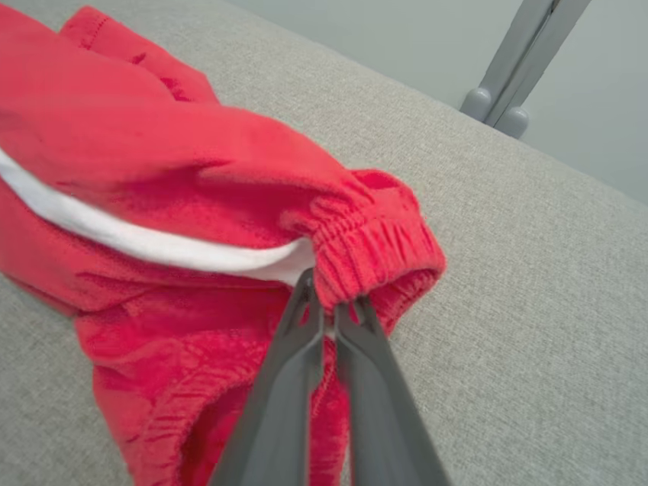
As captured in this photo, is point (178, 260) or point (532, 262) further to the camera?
point (532, 262)

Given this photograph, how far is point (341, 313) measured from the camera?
8.3 centimetres

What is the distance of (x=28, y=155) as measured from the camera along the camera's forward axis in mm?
110

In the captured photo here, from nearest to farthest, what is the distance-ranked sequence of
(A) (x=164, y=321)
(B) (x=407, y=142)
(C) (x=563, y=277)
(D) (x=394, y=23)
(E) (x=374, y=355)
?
(E) (x=374, y=355) < (A) (x=164, y=321) < (C) (x=563, y=277) < (B) (x=407, y=142) < (D) (x=394, y=23)

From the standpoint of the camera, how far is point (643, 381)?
181 millimetres

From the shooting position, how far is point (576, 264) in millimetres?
219

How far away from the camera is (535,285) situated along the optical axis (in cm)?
20.2

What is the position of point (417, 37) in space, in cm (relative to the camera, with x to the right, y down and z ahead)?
(15.3, -33.4, 61.5)

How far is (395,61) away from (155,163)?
0.650 metres

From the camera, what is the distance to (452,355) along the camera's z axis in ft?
0.552

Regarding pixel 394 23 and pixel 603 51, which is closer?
pixel 603 51

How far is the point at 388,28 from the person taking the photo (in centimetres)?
62.8

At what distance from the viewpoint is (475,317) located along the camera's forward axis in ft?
0.597

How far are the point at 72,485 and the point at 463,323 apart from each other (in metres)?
0.167

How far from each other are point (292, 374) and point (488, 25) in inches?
25.35

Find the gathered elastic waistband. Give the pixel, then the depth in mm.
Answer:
(375, 235), 93 mm

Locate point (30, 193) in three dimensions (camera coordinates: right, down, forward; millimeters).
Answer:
(-93, -16, 115)

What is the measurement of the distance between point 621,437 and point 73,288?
0.758 ft
